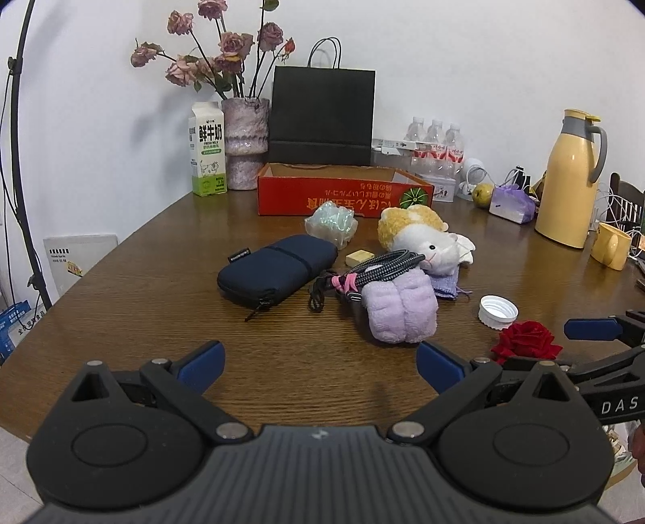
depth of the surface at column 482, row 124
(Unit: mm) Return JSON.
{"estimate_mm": 779}

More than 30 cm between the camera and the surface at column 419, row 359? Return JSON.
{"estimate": false}

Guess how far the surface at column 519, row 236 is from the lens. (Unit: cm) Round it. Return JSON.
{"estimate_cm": 52}

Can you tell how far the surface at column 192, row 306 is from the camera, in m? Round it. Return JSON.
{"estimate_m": 0.26}

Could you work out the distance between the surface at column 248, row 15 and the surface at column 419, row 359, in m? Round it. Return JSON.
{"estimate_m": 0.93}

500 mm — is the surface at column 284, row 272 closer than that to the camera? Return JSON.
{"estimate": true}

